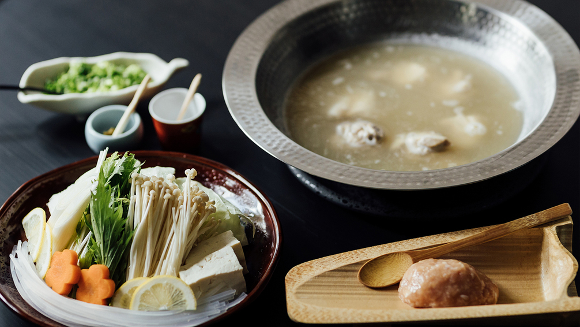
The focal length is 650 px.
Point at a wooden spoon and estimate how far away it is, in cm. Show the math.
Pixel: (403, 259)
Edges: (358, 278), (571, 208)
Size in pixels = √((571 − 358)² + (278 − 208)²) = 224 px
Physical size ≈ 18.2 cm
Depth = focal length × physical size ÷ size in pixels = 650 × 18.2 ÷ 224 = 52.8 cm
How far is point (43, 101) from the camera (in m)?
0.673
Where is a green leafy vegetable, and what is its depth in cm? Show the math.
Pixel: (110, 216)
Edges: (115, 152), (115, 285)
Size in pixels = 285 − 152 = 133 px
Physical size ≈ 10.4 cm
Depth = focal length × physical size ÷ size in pixels = 650 × 10.4 ÷ 133 = 50.8 cm
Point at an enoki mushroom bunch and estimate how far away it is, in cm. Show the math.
Pixel: (165, 222)
Edges: (144, 276), (188, 169)
Size in pixels = √((188 − 144)² + (276 − 169)²) = 116 px
Physical size ≈ 9.3 cm
Depth = focal length × physical size ÷ size in pixels = 650 × 9.3 ÷ 116 = 52.1 cm
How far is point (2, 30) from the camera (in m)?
0.833
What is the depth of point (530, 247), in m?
0.537
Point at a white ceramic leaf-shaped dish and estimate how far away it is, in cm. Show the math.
Pixel: (98, 97)
Edges: (18, 93), (188, 64)
Size in pixels = √((188 − 18)² + (93 − 64)²) = 172 px
Physical size ≈ 18.6 cm
Depth = focal length × physical size ÷ size in pixels = 650 × 18.6 ÷ 172 = 70.3 cm
